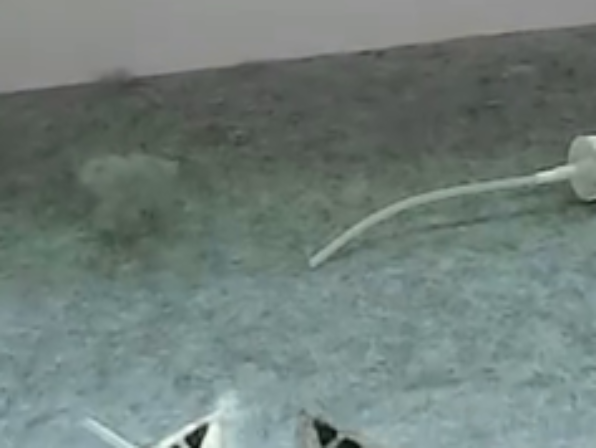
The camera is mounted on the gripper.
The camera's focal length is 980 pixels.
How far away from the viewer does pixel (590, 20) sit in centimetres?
47.5 centimeters
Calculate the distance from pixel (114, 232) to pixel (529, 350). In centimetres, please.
15.7 centimeters
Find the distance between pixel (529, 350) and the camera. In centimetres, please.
29.7 centimeters
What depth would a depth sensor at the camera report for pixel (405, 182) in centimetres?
37.8 centimeters
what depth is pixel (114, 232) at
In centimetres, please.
36.4 centimeters
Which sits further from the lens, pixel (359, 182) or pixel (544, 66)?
Pixel (544, 66)
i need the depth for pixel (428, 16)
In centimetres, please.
46.6 centimeters
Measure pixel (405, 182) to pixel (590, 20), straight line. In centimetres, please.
15.9 centimeters
